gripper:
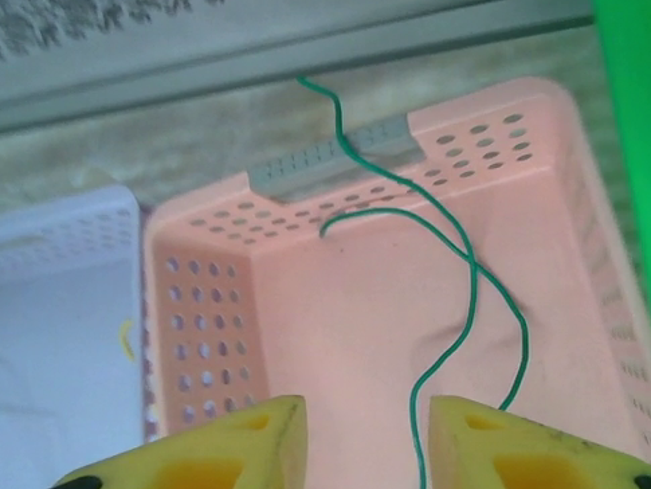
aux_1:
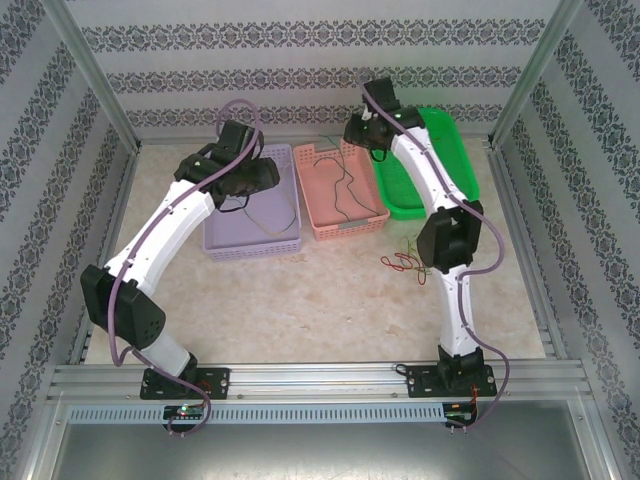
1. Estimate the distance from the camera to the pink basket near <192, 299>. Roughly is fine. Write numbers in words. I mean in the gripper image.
Twenty-nine centimetres.
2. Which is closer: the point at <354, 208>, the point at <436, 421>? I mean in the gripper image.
The point at <436, 421>.
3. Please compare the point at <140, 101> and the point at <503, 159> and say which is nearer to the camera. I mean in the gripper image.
The point at <503, 159>.
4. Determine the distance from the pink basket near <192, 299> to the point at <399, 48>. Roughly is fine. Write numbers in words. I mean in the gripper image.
Twenty centimetres.
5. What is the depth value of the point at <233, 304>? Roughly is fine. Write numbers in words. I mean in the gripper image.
Thirty-two centimetres.
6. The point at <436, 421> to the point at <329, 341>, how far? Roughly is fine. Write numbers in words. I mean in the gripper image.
Twenty-three centimetres.
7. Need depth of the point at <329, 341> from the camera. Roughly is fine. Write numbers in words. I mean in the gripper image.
Thirty-one centimetres.
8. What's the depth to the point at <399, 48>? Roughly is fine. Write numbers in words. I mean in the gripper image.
Thirty-three centimetres.
